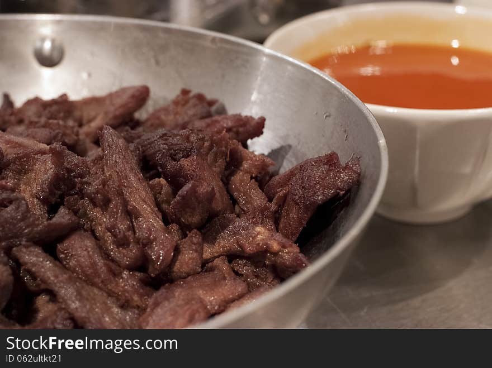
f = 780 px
Tell me the distance from the viewpoint to the browned meat piece at pixel column 137, row 201. Give it in m. Answer: 0.306 m.
